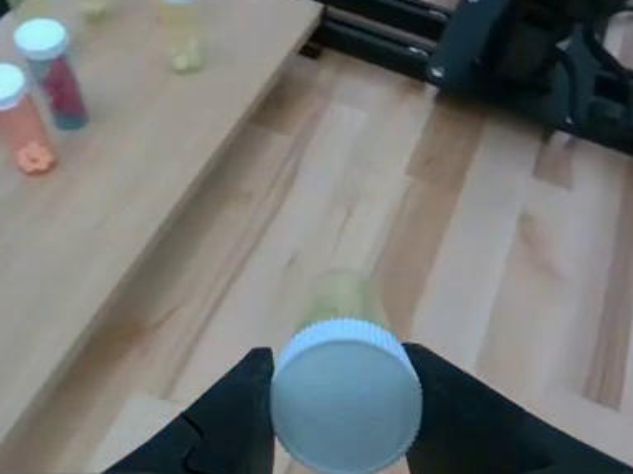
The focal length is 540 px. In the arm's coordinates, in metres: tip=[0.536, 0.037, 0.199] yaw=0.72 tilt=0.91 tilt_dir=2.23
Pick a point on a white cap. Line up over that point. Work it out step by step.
White cap: at (346, 387)
Where the gripper would land: (332, 372)
Error right in the picture ~ -0.001 m
Error up in the picture ~ -0.011 m
Picture right, in the arm's axes = (cos(yaw), sin(yaw)) = (cos(0.72), sin(0.72)) = (0.752, 0.659)
Picture up, in the arm's axes = (-sin(yaw), cos(yaw)) = (-0.659, 0.752)
Move = error right * picture right + error up * picture up = -0.001 * (0.752, 0.659) + (-0.011) * (-0.659, 0.752) = (0.006, -0.009) m
New position = tip + move = (0.536, 0.037) + (0.006, -0.009) = (0.542, 0.028) m
Length of the move = sqrt(0.006**2 + (-0.009)**2) = 0.011 m
Lined up to begin with (within 0.02 m)? 0.011 < 0.02, so yes
